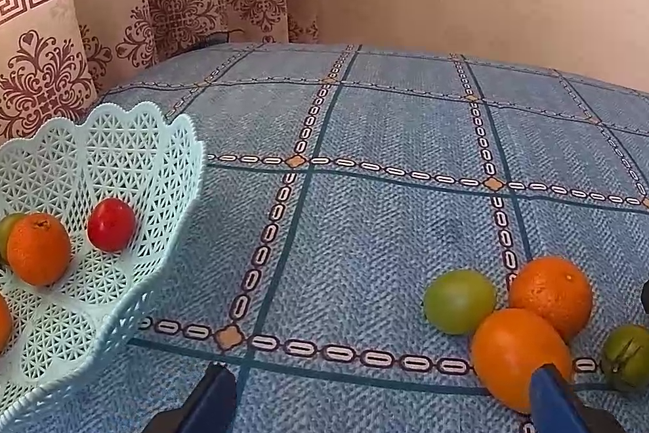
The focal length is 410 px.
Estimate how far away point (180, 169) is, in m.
0.18
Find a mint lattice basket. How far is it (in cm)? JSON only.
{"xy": [50, 169], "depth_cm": 19.6}
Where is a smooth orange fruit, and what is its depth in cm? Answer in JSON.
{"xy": [513, 341], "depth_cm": 13.8}
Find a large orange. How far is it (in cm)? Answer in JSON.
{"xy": [553, 288], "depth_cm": 15.8}
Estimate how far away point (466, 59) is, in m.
0.44
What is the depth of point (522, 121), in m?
0.31
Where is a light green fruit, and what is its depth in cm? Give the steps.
Location: (462, 297)
Opposite edges: (434, 326), (483, 275)
Span in the image = sqrt((483 - 434)^2 + (326 - 275)^2) = 71 px
True span ≈ 2.9 cm
Distance = focal length * true span / span in the image = 410 * 2.9 / 71 = 16.7 cm
